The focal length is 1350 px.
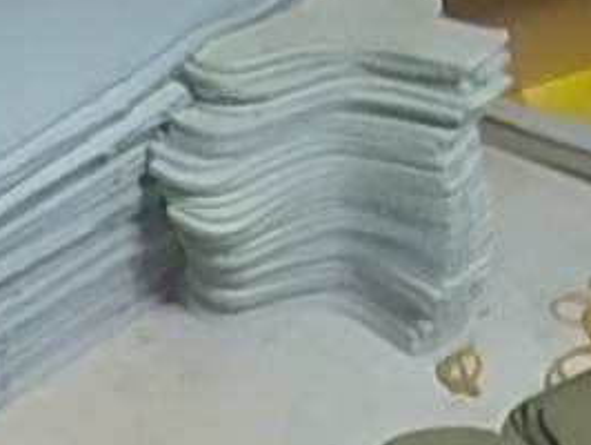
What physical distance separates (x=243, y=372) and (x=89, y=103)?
12.6 centimetres

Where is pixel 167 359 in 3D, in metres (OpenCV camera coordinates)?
(-0.047, 0.051, 0.498)

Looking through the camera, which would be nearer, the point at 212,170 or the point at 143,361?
the point at 212,170

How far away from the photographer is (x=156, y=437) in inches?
18.24

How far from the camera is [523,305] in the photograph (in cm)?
53.6

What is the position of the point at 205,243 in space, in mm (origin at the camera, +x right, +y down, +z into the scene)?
(-31, 7, 461)

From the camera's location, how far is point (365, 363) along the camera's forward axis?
496 millimetres

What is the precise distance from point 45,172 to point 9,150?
0.018 metres

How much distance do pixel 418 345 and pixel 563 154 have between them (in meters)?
0.147

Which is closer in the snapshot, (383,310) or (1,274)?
(1,274)

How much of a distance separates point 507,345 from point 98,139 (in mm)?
184

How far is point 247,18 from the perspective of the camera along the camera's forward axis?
18.63 inches

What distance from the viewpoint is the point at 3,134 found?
0.398m

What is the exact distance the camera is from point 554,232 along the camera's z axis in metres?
0.575

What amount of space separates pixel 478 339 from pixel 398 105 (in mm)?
106

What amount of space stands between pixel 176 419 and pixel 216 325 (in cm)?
5.0

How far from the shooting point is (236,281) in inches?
19.30

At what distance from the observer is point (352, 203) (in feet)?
1.556

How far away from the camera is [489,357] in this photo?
0.508 meters

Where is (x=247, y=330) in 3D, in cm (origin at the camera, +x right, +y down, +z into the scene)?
(-1.8, 4.1, 50.9)
